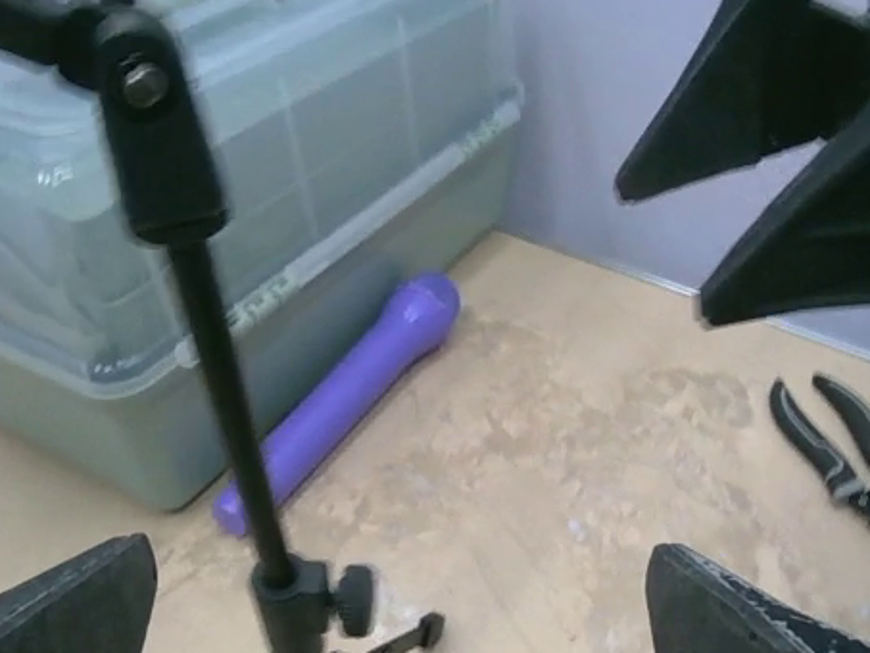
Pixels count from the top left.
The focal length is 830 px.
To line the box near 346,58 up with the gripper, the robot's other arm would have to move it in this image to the right.
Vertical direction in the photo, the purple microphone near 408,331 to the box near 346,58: up.
